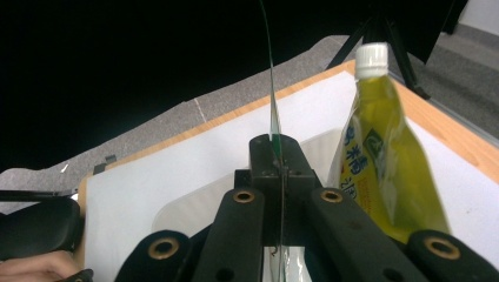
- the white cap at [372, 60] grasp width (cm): 1.9
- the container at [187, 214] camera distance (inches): 10.8
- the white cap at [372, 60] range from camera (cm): 16.0
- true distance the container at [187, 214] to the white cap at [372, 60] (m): 0.226
